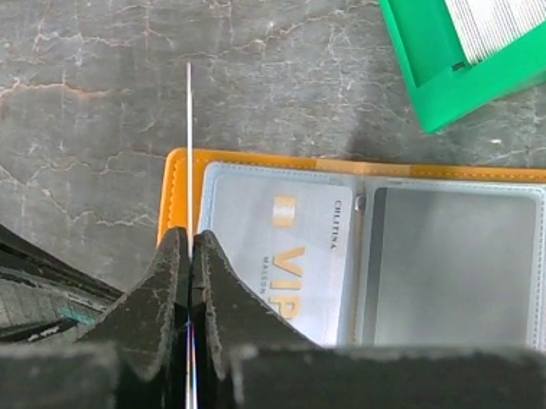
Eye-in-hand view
The surface at (429, 140) closer than the surface at (462, 23)? Answer: no
Which is nearer to the camera, would you say: the surface at (246, 62) or the surface at (402, 31)? Answer: Looking at the surface at (246, 62) and the surface at (402, 31), what sits nearer the lens is the surface at (402, 31).
Is the surface at (122, 29) farther from the camera than the surface at (423, 244), or is it the other way around? Answer: From the camera's viewpoint, the farther of the surface at (122, 29) and the surface at (423, 244) is the surface at (122, 29).
Depth of the surface at (243, 308) from the viewer? (Unit: cm) Answer: The surface at (243, 308) appears at a camera distance of 9.6 cm.
Find the distance between the surface at (122, 29) and the surface at (462, 23). (Unit: cm) Answer: distance from the surface at (122, 29) to the surface at (462, 23) is roughly 17.7 cm
